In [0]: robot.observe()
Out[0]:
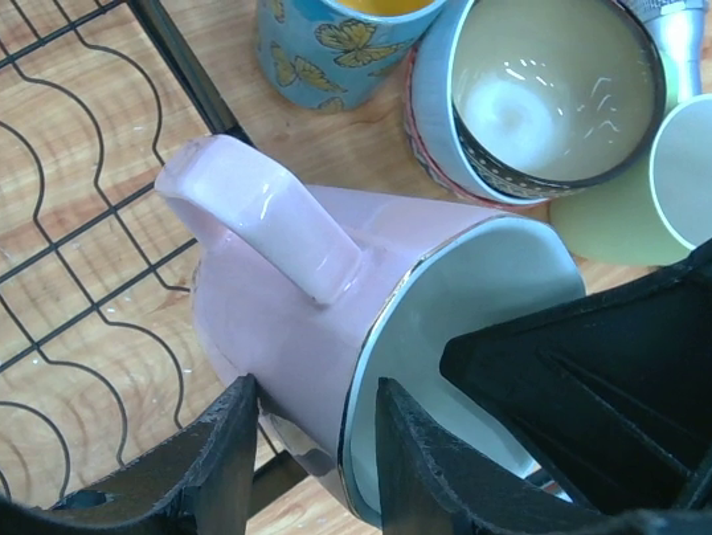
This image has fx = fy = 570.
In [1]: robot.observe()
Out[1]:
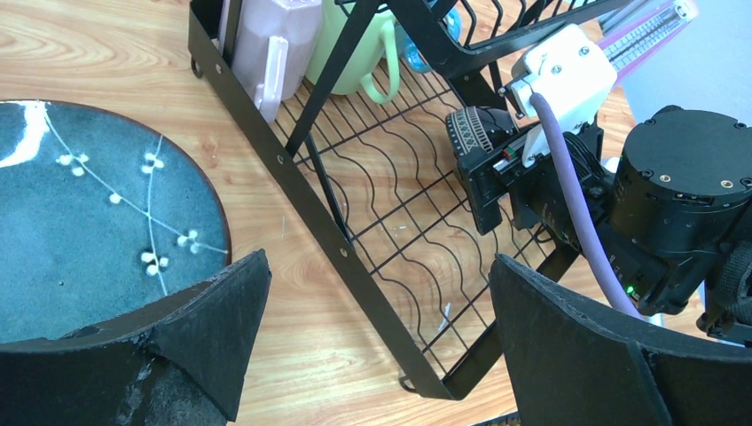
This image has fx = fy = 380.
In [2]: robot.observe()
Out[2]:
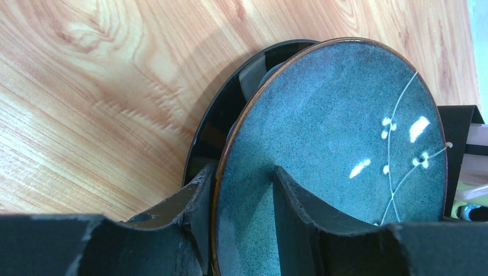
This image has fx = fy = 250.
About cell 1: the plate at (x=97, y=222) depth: 26.4 centimetres
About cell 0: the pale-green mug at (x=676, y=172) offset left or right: right 20.1 centimetres
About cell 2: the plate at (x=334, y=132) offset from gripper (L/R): right 6.0 centimetres
